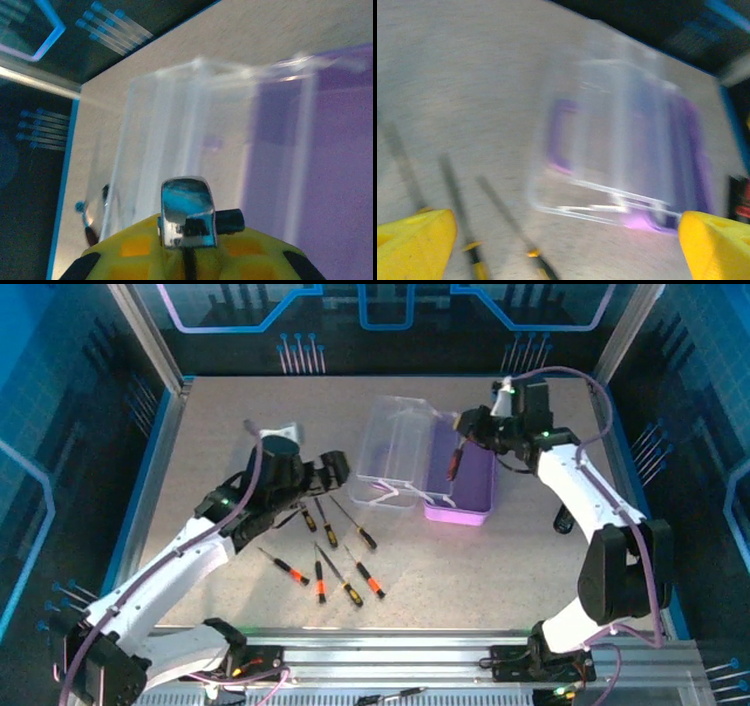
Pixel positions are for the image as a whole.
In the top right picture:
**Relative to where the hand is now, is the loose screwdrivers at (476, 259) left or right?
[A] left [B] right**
A

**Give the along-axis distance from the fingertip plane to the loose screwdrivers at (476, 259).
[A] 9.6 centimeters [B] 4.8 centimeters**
A

